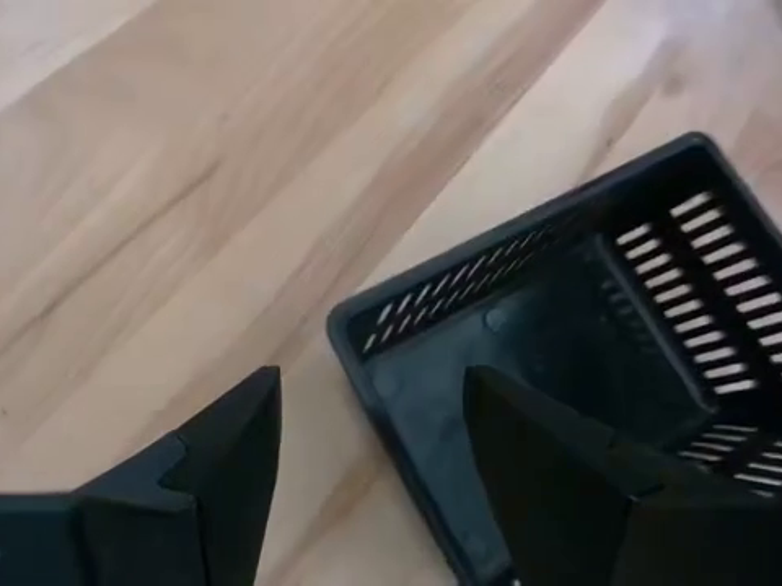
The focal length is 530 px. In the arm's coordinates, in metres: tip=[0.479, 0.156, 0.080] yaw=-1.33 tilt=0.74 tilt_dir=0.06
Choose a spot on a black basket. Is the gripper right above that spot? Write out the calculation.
Black basket: pixel (636, 298)
Where the gripper would land: (317, 427)
Error right in the picture ~ 0.127 m
Error up in the picture ~ 0.053 m
Picture right, in the arm's axes = (cos(yaw), sin(yaw)) = (cos(-1.33), sin(-1.33)) = (0.238, -0.971)
Picture up, in the arm's axes = (-sin(yaw), cos(yaw)) = (0.971, 0.238)
Move = error right * picture right + error up * picture up = 0.127 * (0.238, -0.971) + 0.053 * (0.971, 0.238) = (0.082, -0.111) m
Goal = tip + move = (0.479, 0.156) + (0.082, -0.111) = (0.561, 0.045) m
Length of the move = sqrt(0.082**2 + (-0.111)**2) = 0.138 m
Lined up (within 0.02 m)? 0.138 >= 0.02, so no
